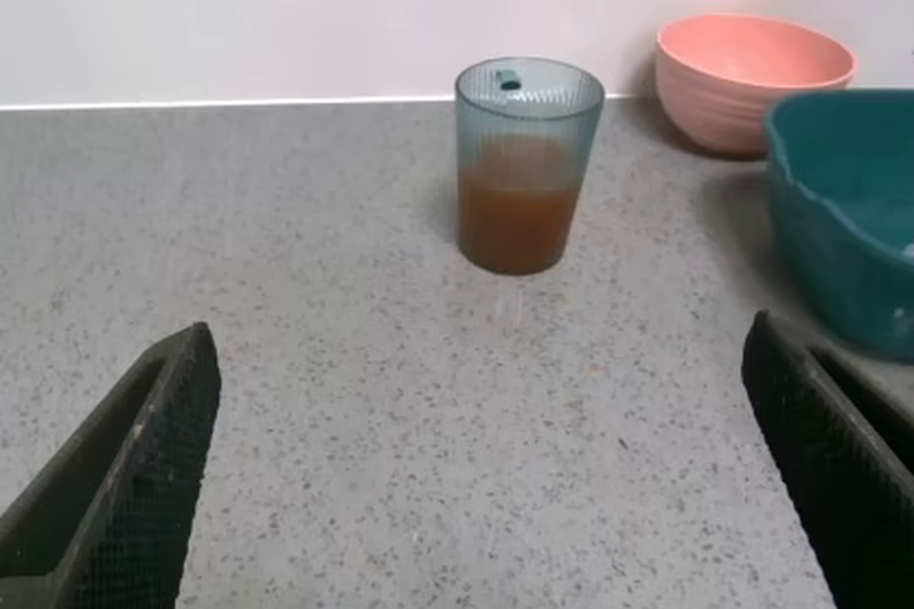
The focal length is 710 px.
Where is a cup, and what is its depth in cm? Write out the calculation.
Position in the image: (524, 161)
Opposite edges: (529, 58), (529, 274)
Apparent span = 274 - 58 = 216 px
Real span ~ 13.0 cm
Distance from the camera = focal length * real span / apparent span = 710 * 13.0 / 216 = 42.7 cm
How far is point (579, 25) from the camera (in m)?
0.61
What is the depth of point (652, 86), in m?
0.65
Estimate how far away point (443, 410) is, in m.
0.37
